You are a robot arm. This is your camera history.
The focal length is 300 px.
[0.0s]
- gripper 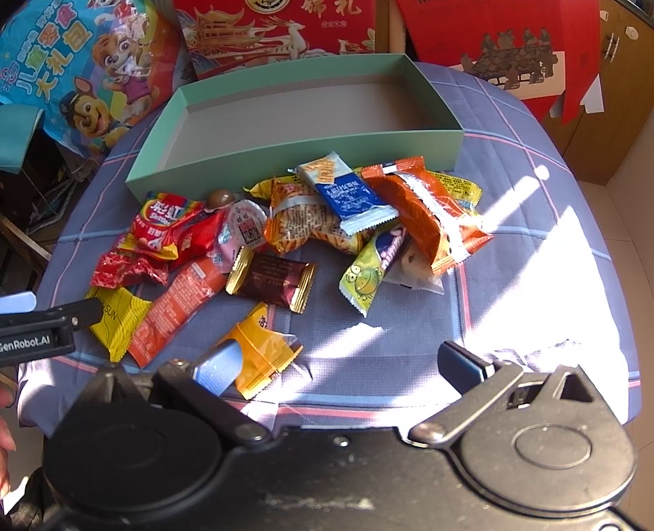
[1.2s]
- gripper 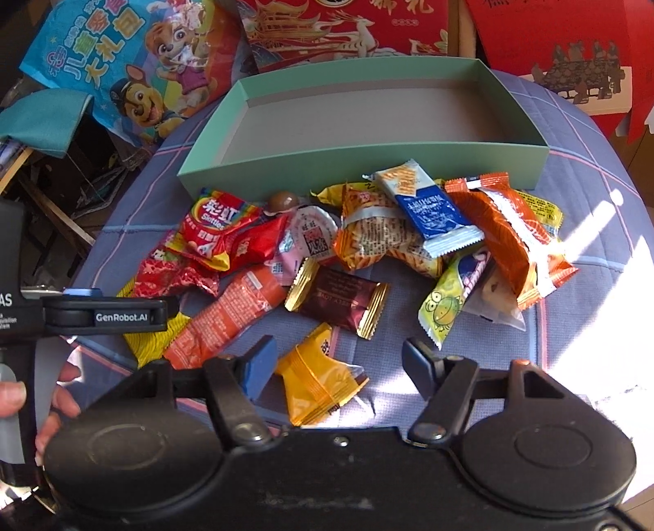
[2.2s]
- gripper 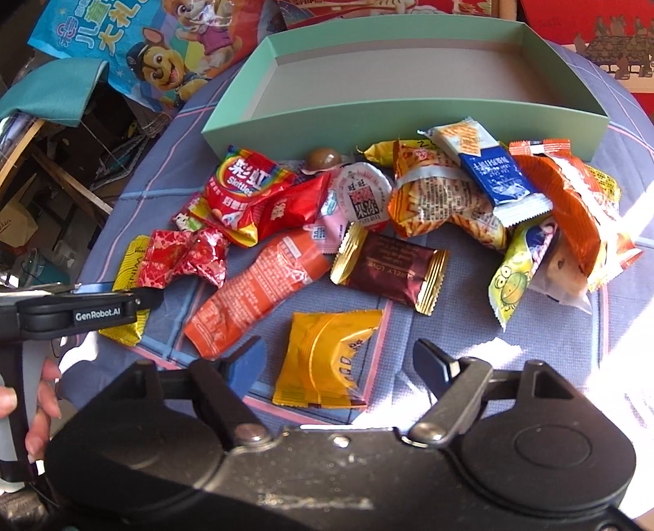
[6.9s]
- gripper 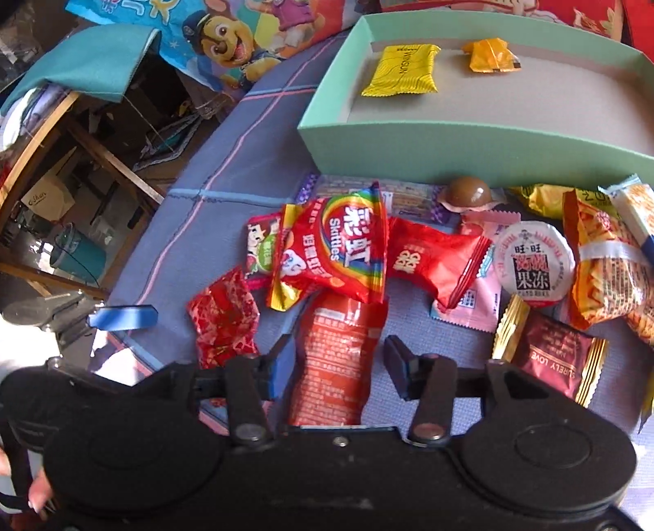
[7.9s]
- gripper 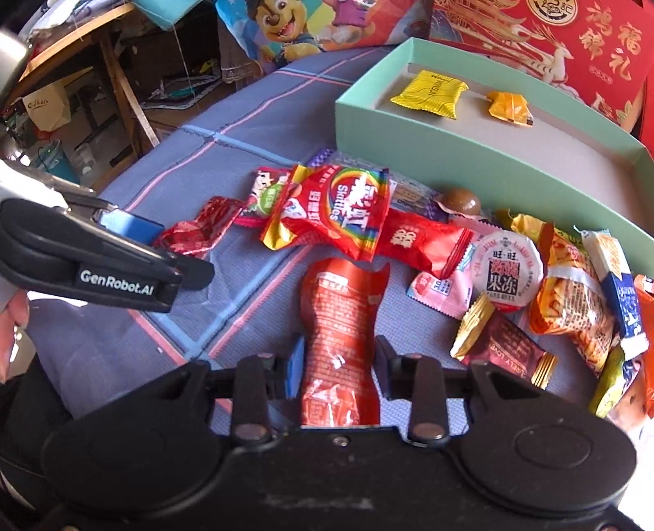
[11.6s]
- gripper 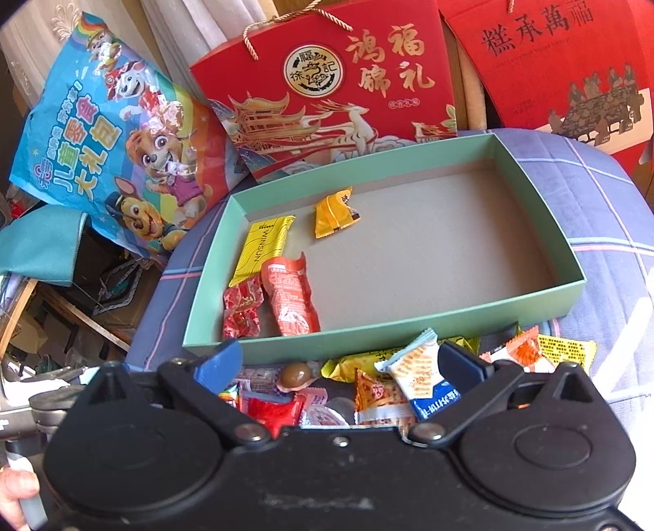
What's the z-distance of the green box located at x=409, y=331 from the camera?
Along the camera's viewing axis, the green box located at x=409, y=331 is 23.3 cm out.
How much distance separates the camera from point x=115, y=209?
The estimated depth of point x=115, y=209 from the camera is 47.4 cm.
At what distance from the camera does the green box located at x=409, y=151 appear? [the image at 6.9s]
Along the camera's viewing axis, the green box located at x=409, y=151 is 18.4 cm out.
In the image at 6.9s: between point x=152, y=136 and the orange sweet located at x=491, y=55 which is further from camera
Between point x=152, y=136 and the orange sweet located at x=491, y=55, the one lying at greater depth is point x=152, y=136.
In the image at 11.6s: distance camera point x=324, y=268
Point x=324, y=268 appears at a camera distance of 35.2 cm.
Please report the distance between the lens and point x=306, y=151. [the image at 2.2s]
As far as I can tell, point x=306, y=151 is 26.2 cm from the camera.
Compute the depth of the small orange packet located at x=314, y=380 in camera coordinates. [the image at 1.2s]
The distance from the camera to the small orange packet located at x=314, y=380 comes out to 19.2 cm.
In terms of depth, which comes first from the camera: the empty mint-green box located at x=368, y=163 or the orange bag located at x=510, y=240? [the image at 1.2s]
Of the two, the empty mint-green box located at x=368, y=163 and the orange bag located at x=510, y=240, the one nearest the camera is the orange bag.
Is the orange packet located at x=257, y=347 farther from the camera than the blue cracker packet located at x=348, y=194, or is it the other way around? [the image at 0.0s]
Between the blue cracker packet located at x=348, y=194 and the orange packet located at x=257, y=347, the one that lies farther from the camera is the blue cracker packet.
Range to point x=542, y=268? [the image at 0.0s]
The z-distance from the camera to point x=542, y=268 is 25.8 cm.
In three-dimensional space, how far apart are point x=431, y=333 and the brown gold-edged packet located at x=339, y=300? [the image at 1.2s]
In the real scene, point x=431, y=333 and the brown gold-edged packet located at x=339, y=300 are separated by 7.4 cm, point to point.
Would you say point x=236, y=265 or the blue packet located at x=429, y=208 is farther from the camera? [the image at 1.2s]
Depth comparison of point x=236, y=265 and the blue packet located at x=429, y=208: the farther is point x=236, y=265.
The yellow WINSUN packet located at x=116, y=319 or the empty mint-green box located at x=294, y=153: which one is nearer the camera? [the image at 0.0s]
Weighing the yellow WINSUN packet located at x=116, y=319 against the empty mint-green box located at x=294, y=153 for camera distance, the nearer is the yellow WINSUN packet.
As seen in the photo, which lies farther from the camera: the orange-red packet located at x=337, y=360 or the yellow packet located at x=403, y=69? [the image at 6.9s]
Comparing the yellow packet located at x=403, y=69 and the orange-red packet located at x=337, y=360, the more distant object is the yellow packet.
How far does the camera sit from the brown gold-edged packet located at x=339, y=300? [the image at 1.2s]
The depth at the brown gold-edged packet located at x=339, y=300 is 23.0 cm.
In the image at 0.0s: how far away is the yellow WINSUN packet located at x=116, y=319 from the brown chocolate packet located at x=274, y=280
Taking depth into account, the brown chocolate packet located at x=274, y=280 and the yellow WINSUN packet located at x=116, y=319 are 15.9 cm apart.
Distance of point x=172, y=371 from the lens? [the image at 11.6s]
From the lens, point x=172, y=371 is about 7.8 cm away.
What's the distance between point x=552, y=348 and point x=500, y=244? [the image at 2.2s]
The Euclidean distance from point x=552, y=348 to point x=500, y=244 measures 7.8 cm.
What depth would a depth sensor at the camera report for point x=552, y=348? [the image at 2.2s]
Point x=552, y=348 lies at roughly 15.7 cm from the camera.
